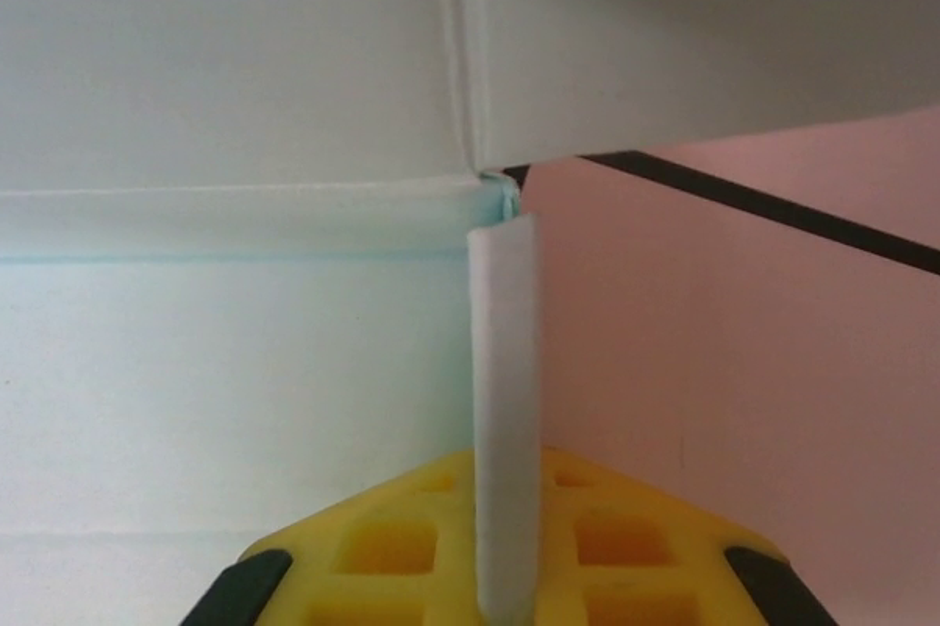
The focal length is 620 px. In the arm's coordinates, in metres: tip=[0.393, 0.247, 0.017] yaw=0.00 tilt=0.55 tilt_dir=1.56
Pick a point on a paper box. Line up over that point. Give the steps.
Paper box: at (227, 347)
Spot straight below the gripper: (503, 477)
Error right in the picture ~ -0.043 m
Error up in the picture ~ 0.022 m
Picture right, in the arm's axes = (cos(yaw), sin(yaw)) = (cos(0.00), sin(0.00)) = (1.000, 0.000)
Picture up, in the arm's axes = (-sin(yaw), cos(yaw)) = (0.000, 1.000)
Move = error right * picture right + error up * picture up = -0.043 * (1.000, 0.000) + 0.022 * (0.000, 1.000) = (-0.043, 0.022) m
Target = tip + move = (0.393, 0.247) + (-0.043, 0.022) = (0.350, 0.269) m
Length of the move = sqrt((-0.043)**2 + 0.022**2) = 0.048 m
Lined up before moving (within 0.02 m)? 0.048 >= 0.02, so no
